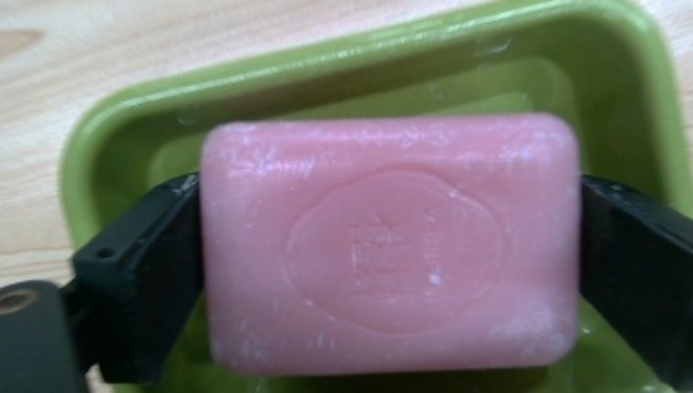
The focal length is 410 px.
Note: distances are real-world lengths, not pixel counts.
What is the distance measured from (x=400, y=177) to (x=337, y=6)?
68 millimetres

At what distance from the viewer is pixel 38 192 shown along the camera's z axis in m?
0.12

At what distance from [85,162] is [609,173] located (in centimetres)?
11.8

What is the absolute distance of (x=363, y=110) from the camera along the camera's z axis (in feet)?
0.34

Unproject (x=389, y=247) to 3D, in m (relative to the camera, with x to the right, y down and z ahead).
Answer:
(0.008, 0.009, 0.073)

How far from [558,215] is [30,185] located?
138 mm

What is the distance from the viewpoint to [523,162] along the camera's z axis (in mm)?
71

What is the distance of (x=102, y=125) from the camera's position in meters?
0.08

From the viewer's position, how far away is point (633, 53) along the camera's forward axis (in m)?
0.08

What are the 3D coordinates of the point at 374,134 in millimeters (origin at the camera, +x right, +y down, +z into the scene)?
(5, -11, 71)

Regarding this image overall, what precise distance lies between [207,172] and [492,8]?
62 millimetres

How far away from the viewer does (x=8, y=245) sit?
0.392ft

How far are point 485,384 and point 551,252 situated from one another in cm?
5.2

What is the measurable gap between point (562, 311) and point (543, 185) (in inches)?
0.95

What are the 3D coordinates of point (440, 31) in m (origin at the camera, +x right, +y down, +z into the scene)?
(0.018, -0.032, 0.078)

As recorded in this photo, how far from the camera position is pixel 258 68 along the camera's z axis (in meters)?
0.08

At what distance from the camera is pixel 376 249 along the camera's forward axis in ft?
0.24

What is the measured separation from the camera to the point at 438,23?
0.08 meters

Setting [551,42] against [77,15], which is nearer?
[551,42]

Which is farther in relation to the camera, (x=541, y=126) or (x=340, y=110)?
(x=340, y=110)

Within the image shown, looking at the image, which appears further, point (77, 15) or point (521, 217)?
point (77, 15)
